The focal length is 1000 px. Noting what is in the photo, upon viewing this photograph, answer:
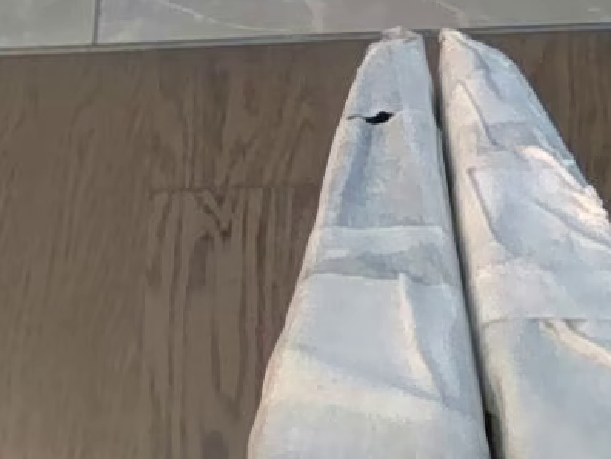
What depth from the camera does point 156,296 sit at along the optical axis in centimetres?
77.0

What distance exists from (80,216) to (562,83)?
15.73 inches

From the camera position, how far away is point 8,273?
78.2 cm

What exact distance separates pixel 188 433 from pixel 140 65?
303 millimetres

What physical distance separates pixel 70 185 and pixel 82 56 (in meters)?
0.117

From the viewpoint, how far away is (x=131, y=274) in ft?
2.549

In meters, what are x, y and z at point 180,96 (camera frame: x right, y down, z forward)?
(-0.103, -0.110, 0.824)

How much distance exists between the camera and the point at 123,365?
754mm

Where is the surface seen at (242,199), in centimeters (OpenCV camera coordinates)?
(-4.9, -2.5, 79.2)

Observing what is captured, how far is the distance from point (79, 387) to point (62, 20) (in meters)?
0.313

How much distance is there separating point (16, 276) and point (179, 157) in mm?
153

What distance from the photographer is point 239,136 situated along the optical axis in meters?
0.809

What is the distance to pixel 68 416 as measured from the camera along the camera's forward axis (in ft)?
2.443

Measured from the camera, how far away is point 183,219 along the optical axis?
0.788 metres

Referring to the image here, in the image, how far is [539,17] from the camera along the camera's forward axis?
0.831 metres

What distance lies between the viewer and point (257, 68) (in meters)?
0.828

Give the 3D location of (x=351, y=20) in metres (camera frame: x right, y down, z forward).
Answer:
(0.039, -0.177, 0.839)
